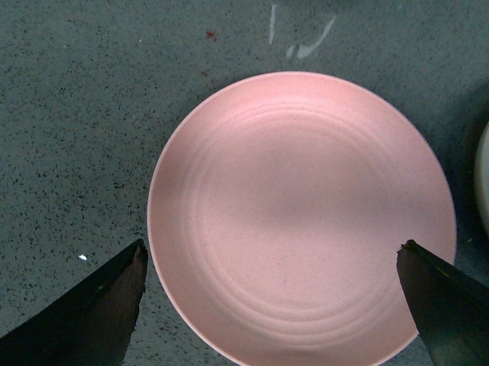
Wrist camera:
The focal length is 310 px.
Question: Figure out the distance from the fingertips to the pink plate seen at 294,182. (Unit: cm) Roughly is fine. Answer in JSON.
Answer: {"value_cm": 15}

